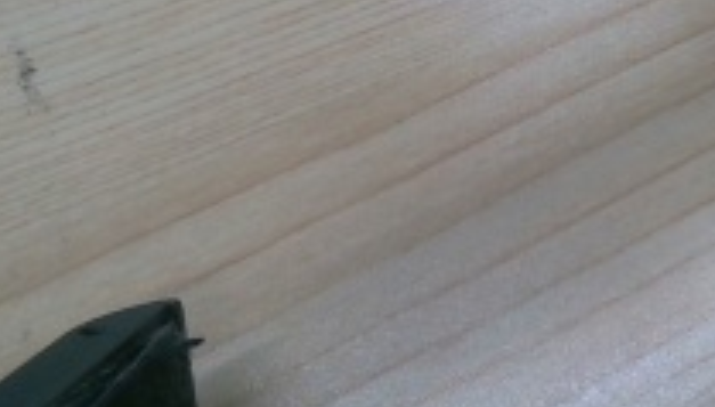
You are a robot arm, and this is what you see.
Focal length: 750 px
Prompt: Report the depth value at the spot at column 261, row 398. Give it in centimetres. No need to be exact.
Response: approx. 10 centimetres

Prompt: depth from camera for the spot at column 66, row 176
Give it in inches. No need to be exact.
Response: approx. 5 inches

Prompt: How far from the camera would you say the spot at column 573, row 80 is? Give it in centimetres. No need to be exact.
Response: approx. 12 centimetres

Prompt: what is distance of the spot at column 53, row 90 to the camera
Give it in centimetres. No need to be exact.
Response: approx. 14 centimetres

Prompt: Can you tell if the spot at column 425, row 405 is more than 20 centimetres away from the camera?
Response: no

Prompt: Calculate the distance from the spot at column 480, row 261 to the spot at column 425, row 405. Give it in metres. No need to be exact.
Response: approx. 0.02 metres

